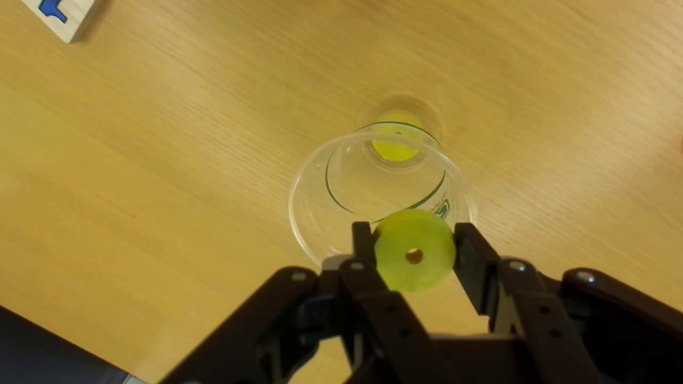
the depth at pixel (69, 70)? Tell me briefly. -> 320 millimetres from the camera.
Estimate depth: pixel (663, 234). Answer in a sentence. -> I'd estimate 282 millimetres.
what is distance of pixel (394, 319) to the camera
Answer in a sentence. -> The depth is 93 millimetres.
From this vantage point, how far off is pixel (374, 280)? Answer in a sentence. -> The depth is 118 millimetres.
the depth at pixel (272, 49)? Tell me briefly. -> Maybe 274 millimetres.
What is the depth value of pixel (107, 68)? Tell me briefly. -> 311 millimetres or so.
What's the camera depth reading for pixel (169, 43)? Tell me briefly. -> Maybe 289 millimetres.
